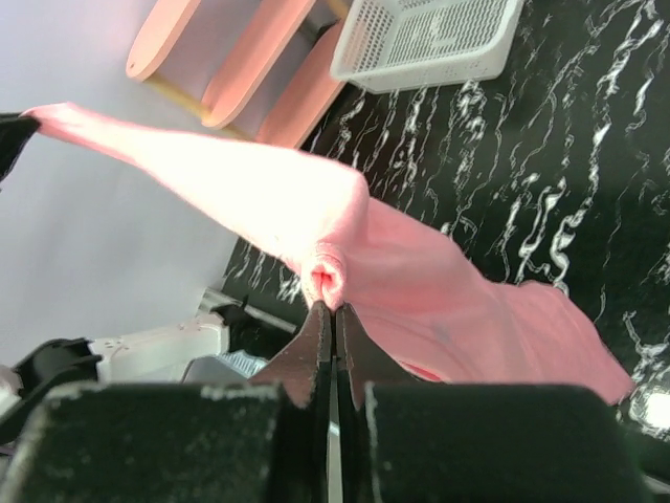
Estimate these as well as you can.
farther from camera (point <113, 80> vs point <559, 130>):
point <113, 80>
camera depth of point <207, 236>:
98.7 centimetres
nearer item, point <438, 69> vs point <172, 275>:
point <438, 69>
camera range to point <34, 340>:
77.4 centimetres
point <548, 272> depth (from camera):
54.2 centimetres
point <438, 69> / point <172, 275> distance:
70.6 centimetres
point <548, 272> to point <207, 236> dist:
74.6 centimetres
